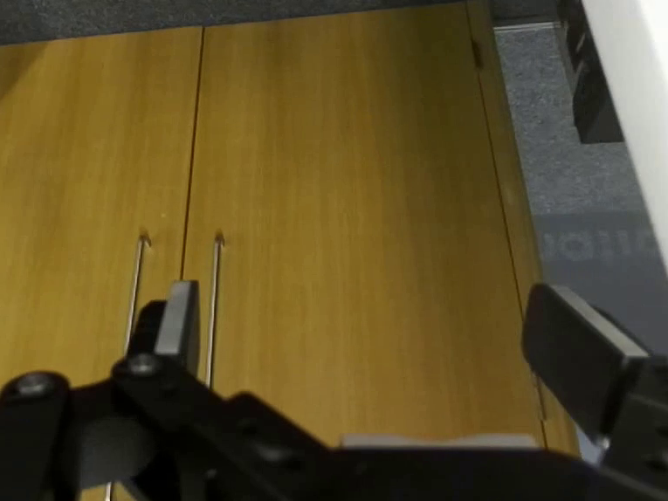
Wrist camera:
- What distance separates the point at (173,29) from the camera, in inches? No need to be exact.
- 77 in
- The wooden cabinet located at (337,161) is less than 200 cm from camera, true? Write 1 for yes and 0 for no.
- 1
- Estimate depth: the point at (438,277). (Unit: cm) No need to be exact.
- 153 cm
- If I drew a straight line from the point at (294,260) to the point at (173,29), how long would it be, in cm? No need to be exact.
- 98 cm
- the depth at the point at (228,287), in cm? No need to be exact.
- 152 cm
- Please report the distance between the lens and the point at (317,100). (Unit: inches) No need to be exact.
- 71 in
